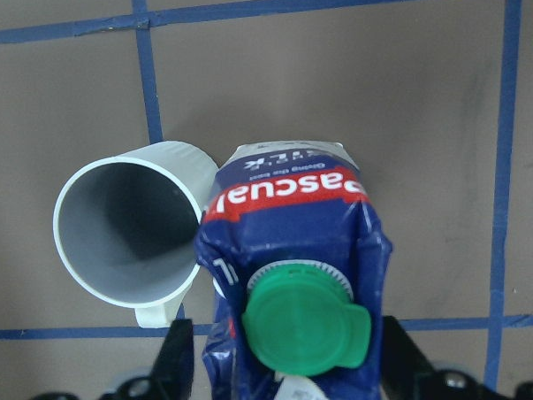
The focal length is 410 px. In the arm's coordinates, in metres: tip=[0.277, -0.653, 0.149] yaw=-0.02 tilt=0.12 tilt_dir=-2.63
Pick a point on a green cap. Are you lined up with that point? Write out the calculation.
Green cap: pixel (306, 329)
Spot straight below the gripper: (282, 335)
Error right in the image: about 0.008 m
Error up in the image: about 0.027 m
Image right, in the arm's axes = (cos(yaw), sin(yaw)) = (cos(-0.02), sin(-0.02)) = (1.000, -0.020)
Image up, in the arm's axes = (-sin(yaw), cos(yaw)) = (0.020, 1.000)
Move = error right * image right + error up * image up = 0.008 * (1.000, -0.020) + 0.027 * (0.020, 1.000) = (0.009, 0.027) m
New position = tip + move = (0.277, -0.653) + (0.009, 0.027) = (0.286, -0.626) m
Length of the move = sqrt(0.009^2 + 0.027^2) = 0.028 m
Lined up (within 0.02 m)? 0.028 >= 0.02, so no
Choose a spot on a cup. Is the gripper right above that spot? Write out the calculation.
Cup: pixel (127, 211)
Spot straight below the gripper: (282, 335)
Error right in the image: about -0.116 m
Error up in the image: about 0.019 m
Image right, in the arm's axes = (cos(yaw), sin(yaw)) = (cos(-0.02), sin(-0.02)) = (1.000, -0.020)
Image up, in the arm's axes = (-sin(yaw), cos(yaw)) = (0.020, 1.000)
Move = error right * image right + error up * image up = -0.116 * (1.000, -0.020) + 0.019 * (0.020, 1.000) = (-0.116, 0.021) m
New position = tip + move = (0.277, -0.653) + (-0.116, 0.021) = (0.161, -0.632) m
Length of the move = sqrt((-0.116)^2 + 0.021^2) = 0.118 m
Lined up (within 0.02 m)? 0.118 >= 0.02, so no
